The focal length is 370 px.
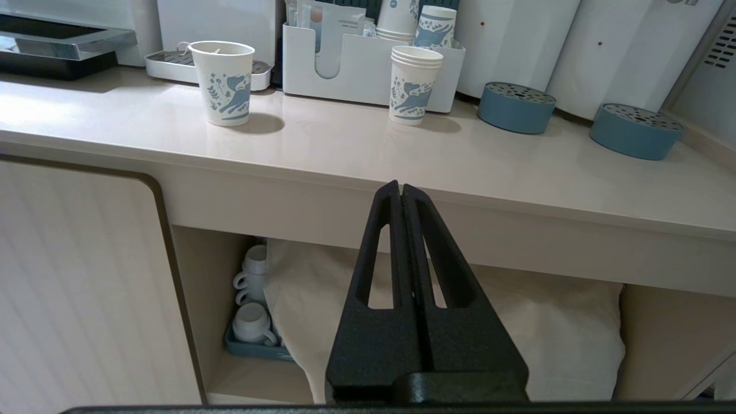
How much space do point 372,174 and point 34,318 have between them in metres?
0.565

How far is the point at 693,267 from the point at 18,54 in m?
0.918

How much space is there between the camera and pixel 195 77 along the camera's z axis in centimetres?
58.5

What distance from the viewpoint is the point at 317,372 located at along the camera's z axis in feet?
2.245

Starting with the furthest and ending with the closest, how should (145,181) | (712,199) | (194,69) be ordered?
1. (194,69)
2. (712,199)
3. (145,181)

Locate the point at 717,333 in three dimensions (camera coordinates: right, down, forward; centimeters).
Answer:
(53.2, 19.0, 57.8)

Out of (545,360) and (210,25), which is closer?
(210,25)

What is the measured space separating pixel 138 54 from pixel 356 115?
0.374 metres

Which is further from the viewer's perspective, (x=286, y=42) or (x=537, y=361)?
(x=537, y=361)

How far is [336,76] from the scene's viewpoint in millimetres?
592

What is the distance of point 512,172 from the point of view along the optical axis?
480 mm

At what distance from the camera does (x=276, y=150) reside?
0.442m

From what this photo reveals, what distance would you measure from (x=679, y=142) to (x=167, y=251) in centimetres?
86.3

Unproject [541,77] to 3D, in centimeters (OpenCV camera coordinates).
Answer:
(30.9, -23.9, 68.3)

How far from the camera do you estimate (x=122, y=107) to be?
485mm

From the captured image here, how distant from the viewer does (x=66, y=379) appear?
0.651 meters

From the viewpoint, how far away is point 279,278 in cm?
71.3

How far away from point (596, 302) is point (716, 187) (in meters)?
0.298

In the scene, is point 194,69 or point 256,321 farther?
point 256,321

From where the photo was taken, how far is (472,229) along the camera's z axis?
1.469ft

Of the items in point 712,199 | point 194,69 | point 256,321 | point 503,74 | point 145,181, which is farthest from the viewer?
point 256,321

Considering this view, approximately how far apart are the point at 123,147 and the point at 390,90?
379mm

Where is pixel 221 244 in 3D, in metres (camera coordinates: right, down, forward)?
(-0.264, 0.060, 0.664)
